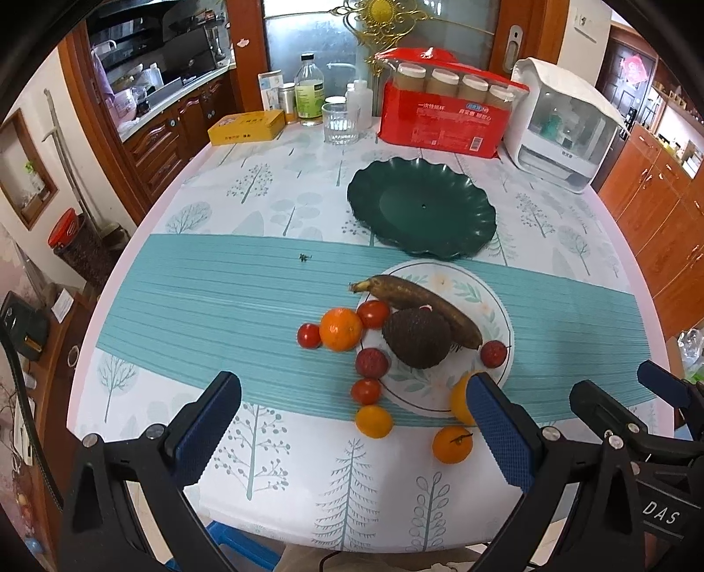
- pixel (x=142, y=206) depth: 986 mm
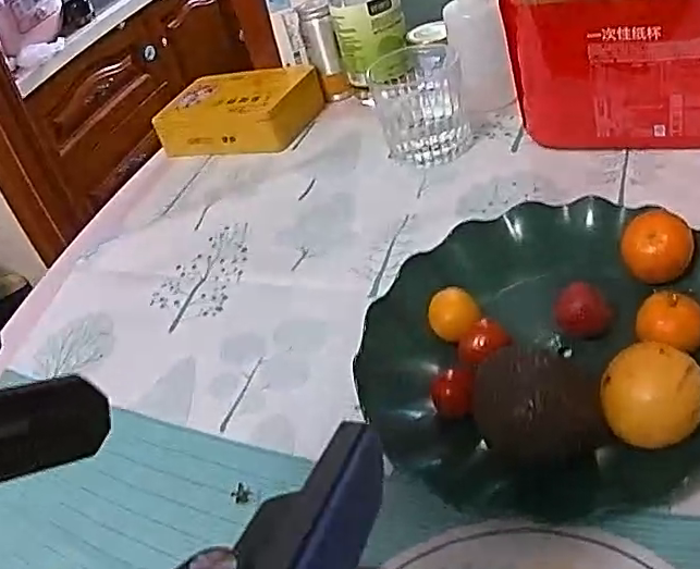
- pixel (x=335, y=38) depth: 692 mm
